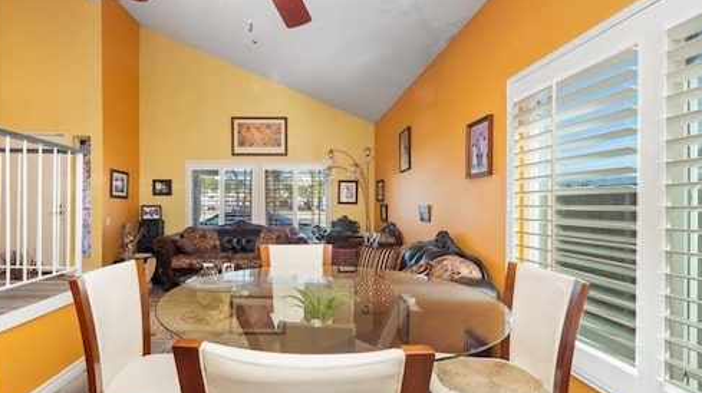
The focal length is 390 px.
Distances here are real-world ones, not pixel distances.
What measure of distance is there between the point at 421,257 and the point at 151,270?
3928 mm

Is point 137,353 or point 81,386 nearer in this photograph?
point 137,353

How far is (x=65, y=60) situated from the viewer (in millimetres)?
4668

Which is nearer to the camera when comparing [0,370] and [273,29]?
[0,370]

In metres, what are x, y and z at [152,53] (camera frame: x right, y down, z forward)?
(-3.28, -2.35, 6.26)

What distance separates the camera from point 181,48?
6.35 m

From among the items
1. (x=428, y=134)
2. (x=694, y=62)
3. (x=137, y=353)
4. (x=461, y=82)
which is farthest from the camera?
(x=428, y=134)

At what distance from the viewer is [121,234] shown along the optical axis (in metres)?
5.34

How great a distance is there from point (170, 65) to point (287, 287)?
550 centimetres

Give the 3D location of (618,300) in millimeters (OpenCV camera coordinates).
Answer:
(1051, 417, 1677)

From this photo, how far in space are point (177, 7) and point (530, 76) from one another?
14.2ft

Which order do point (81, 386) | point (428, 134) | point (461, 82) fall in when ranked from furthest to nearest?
point (428, 134) → point (461, 82) → point (81, 386)

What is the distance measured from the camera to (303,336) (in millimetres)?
1496

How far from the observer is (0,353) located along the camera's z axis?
187 centimetres

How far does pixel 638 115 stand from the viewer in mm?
1581

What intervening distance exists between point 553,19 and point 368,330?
1777 mm

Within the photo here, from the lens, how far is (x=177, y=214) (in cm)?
629

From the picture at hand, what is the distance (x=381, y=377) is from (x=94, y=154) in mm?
5315

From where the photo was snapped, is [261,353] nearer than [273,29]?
Yes

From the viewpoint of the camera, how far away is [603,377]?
1709 millimetres

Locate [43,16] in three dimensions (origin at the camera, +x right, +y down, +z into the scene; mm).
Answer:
(-3857, -2259, 4630)

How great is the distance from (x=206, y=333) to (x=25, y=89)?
16.5 ft

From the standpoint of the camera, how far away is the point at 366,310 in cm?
195
